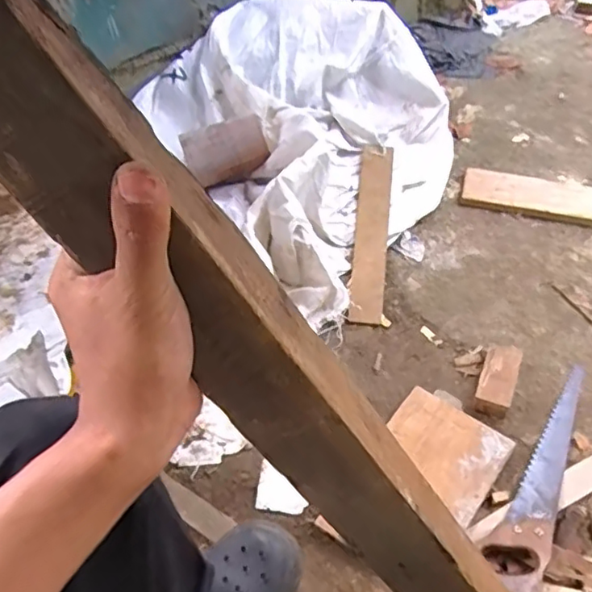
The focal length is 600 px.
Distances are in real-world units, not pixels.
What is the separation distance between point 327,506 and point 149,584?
179mm

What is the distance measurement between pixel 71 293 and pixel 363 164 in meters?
1.06

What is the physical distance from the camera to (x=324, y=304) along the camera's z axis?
3.407 ft

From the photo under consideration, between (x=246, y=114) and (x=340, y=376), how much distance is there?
1.07 m

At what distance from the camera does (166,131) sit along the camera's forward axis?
142.0cm

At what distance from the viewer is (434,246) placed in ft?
3.82

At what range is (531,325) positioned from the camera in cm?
104.4

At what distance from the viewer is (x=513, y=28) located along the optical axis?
1.75 meters

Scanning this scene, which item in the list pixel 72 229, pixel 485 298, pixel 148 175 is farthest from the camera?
pixel 485 298

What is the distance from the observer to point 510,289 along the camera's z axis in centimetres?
109.3

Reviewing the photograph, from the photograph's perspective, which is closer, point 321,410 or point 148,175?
point 148,175

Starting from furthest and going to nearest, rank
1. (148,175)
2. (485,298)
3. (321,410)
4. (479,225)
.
(479,225)
(485,298)
(321,410)
(148,175)

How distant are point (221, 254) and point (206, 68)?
1189 millimetres

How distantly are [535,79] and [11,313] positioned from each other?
139.6cm

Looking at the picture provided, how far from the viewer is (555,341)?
102.3 centimetres

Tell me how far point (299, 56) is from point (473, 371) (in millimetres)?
809

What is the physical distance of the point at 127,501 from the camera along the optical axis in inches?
11.40

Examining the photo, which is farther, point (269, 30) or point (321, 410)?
point (269, 30)

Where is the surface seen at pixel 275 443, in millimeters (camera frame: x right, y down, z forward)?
(-11, 82, 333)

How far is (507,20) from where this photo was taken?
1.78 m

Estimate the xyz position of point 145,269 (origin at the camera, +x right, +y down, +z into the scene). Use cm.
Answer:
(-6.1, -1.1, 24.3)

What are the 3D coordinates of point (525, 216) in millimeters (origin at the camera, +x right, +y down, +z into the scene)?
(465, -161, 1216)

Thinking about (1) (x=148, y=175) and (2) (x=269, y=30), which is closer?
(1) (x=148, y=175)
